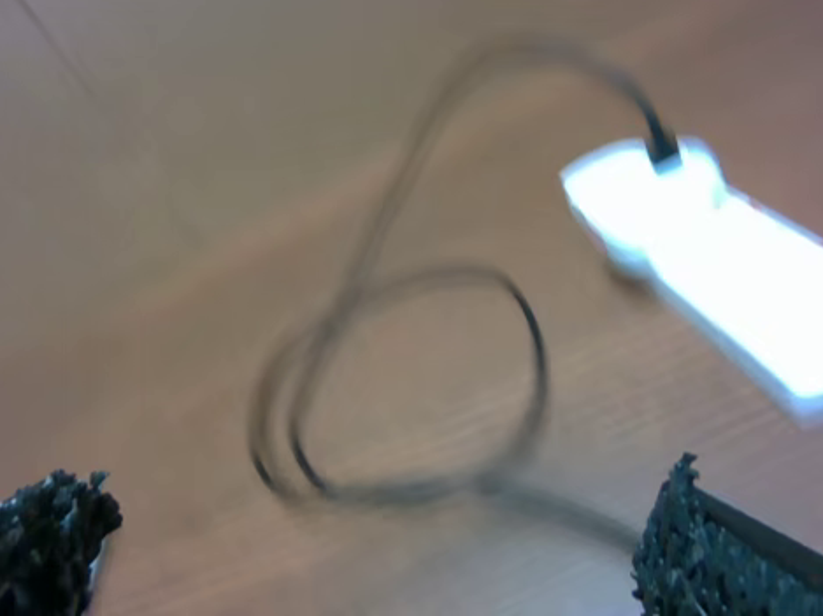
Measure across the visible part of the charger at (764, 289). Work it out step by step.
Physical size ~ 6.9 cm
Opposite edges: (722, 350), (806, 231)
Size in pixels = sqrt((806 - 722)**2 + (350 - 231)**2) = 146 px
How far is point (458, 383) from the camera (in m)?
0.330
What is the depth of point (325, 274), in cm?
48.0
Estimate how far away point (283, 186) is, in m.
0.625
